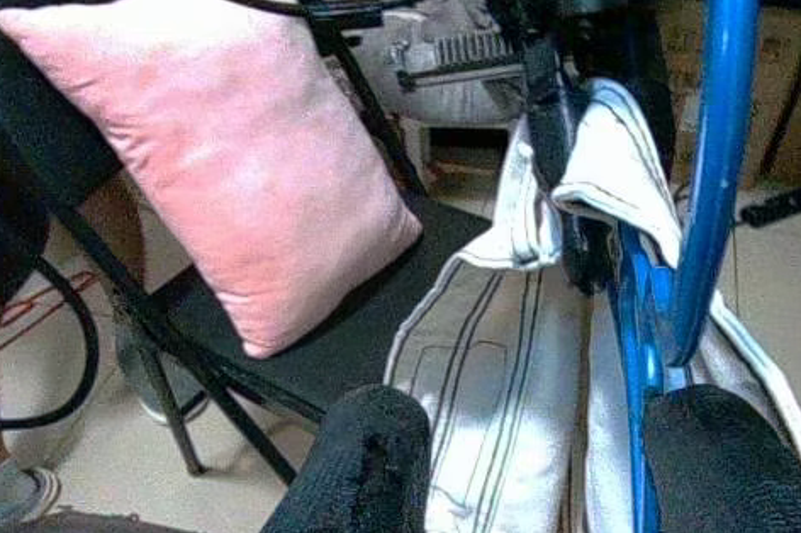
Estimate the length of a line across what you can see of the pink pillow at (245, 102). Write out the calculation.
Real span ≈ 23.2 cm
Edge pixels: (138, 184), (315, 49)
Span in pixels = √((315 − 138)² + (184 − 49)²) = 223 px
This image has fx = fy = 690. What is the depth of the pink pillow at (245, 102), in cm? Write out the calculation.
Depth = focal length × real span / span in pixels = 690 × 23.2 / 223 = 71.8 cm
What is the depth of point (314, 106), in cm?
73.2
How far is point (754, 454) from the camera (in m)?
0.074
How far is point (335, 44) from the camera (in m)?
0.846
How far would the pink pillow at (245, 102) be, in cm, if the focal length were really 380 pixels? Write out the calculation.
Depth = focal length × real span / span in pixels = 380 × 23.2 / 223 = 39.5 cm
